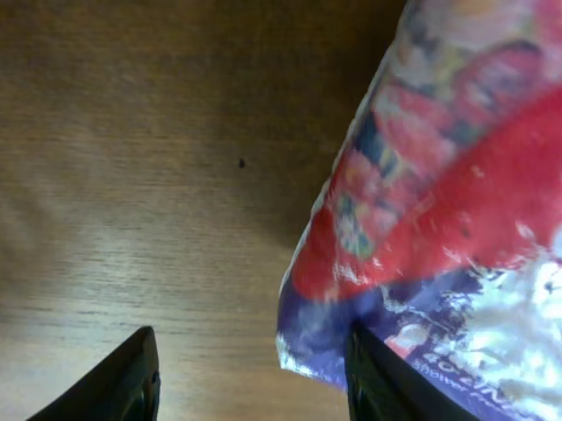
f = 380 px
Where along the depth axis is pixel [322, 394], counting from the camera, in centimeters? 19.6 cm
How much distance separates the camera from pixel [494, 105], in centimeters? 6.3 cm
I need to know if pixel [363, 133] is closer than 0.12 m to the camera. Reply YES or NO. YES
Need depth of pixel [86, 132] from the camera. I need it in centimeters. 13.3 cm
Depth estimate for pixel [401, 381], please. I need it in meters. 0.066 m
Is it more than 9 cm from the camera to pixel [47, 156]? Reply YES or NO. YES
